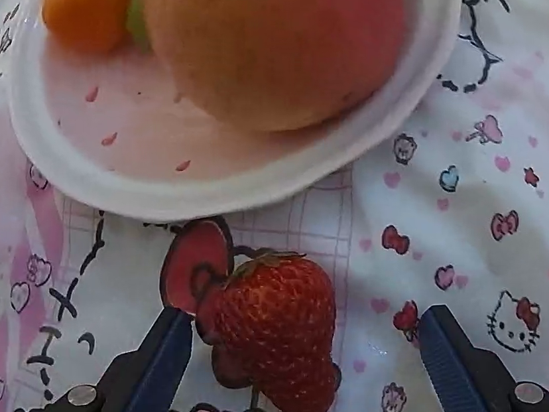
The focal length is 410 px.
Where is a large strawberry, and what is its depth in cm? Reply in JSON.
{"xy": [275, 316], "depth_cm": 10.3}
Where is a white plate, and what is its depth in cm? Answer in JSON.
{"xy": [102, 127], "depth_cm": 15.4}
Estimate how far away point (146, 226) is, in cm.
14.2
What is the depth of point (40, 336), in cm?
13.1
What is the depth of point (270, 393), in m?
0.108
